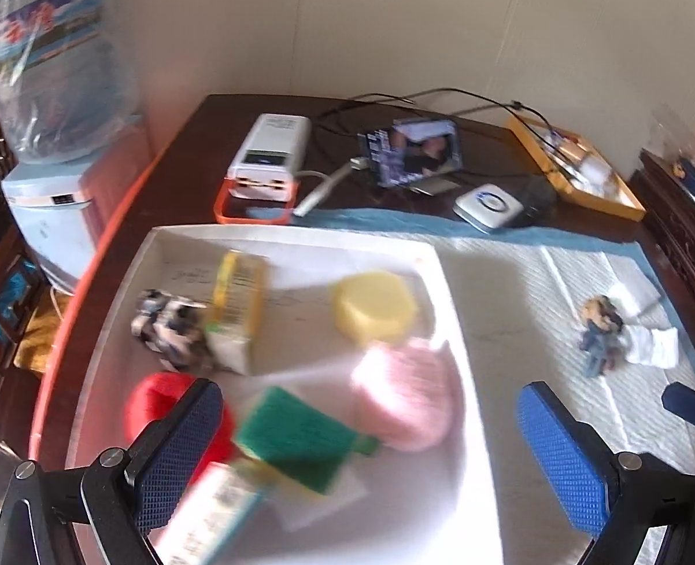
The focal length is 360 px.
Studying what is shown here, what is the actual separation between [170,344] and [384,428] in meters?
0.148

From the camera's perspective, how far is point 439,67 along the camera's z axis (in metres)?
0.602

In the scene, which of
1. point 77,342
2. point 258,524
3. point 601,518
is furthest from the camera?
point 77,342

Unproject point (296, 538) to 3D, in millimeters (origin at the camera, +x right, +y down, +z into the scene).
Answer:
(-34, 156, 176)

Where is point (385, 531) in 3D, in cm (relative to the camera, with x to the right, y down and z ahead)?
(2.2, 15.7, 18.5)

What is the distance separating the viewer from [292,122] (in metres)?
0.437

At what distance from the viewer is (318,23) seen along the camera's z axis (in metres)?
0.537

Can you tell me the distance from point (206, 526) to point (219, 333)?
0.381 ft

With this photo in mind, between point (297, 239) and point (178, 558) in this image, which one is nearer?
point (178, 558)

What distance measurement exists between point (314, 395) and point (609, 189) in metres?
0.642

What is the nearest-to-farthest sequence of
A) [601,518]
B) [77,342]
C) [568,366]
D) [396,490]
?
[601,518], [396,490], [77,342], [568,366]

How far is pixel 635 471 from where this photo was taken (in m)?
0.053

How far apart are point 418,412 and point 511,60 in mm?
714

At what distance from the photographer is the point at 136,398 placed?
0.589 feet

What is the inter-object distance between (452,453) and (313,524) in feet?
0.351

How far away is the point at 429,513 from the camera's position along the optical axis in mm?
195

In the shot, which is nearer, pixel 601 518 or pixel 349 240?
pixel 601 518

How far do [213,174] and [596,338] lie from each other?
459 mm

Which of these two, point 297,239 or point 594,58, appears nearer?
point 297,239

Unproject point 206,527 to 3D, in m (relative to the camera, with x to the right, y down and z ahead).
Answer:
(-0.068, 0.113, 0.128)

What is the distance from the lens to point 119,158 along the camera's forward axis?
0.558 m

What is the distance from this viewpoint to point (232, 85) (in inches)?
24.46

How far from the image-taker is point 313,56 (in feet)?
1.930
